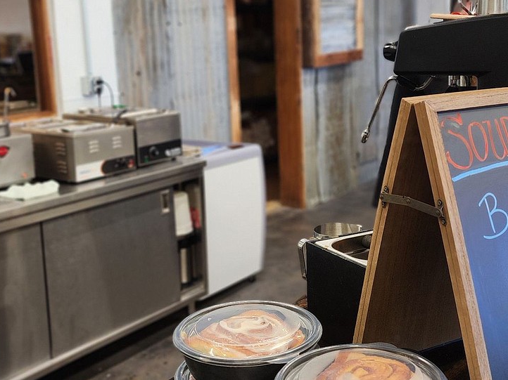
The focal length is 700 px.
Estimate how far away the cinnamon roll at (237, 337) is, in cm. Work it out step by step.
Edge pixels: (184, 341), (302, 329)
Physical size ≈ 16.9 cm
Size in pixels = √((302 − 184)² + (341 − 329)²) = 119 px
Depth = focal length × physical size ÷ size in pixels = 700 × 16.9 ÷ 119 = 99.4 cm
